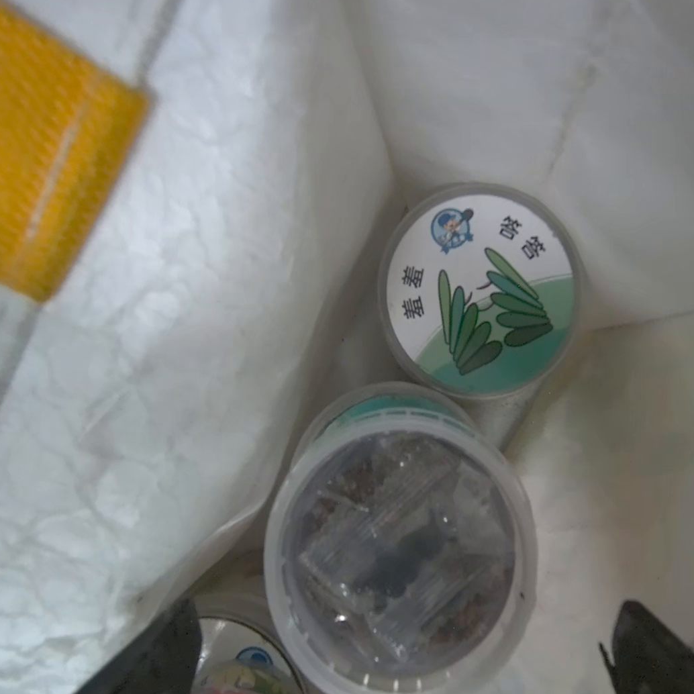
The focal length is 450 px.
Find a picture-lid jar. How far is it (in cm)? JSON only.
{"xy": [478, 288], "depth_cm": 17.8}
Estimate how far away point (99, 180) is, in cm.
7.9
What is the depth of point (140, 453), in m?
0.113
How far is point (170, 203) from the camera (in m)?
0.087
